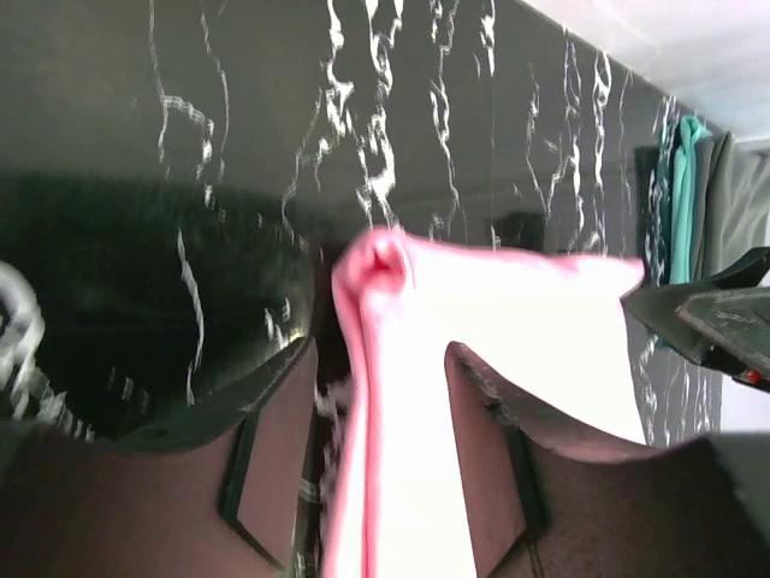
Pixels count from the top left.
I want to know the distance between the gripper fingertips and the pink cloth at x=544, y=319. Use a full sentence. The distance from the fingertips to the pink cloth at x=544, y=319 is 13.1 centimetres.
